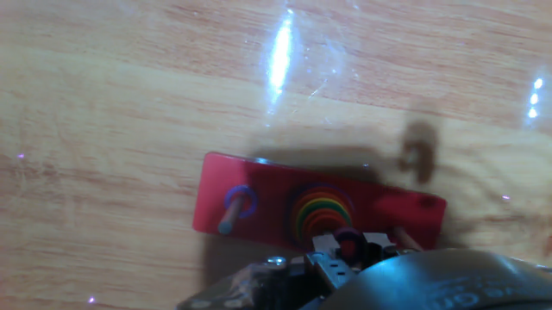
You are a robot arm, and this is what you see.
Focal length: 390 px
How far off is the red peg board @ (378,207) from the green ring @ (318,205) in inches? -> 2.4
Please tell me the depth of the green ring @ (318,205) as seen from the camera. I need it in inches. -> 10.0
